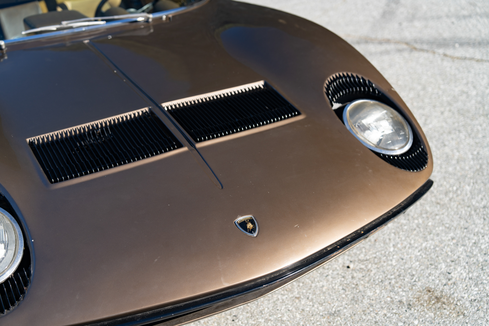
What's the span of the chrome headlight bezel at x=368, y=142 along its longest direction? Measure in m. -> 0.20 m
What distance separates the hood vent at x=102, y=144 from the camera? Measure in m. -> 1.14 m
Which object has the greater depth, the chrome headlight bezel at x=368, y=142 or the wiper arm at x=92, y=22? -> The wiper arm
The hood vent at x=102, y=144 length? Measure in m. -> 0.32 m
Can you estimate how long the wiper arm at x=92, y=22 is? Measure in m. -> 0.40 m
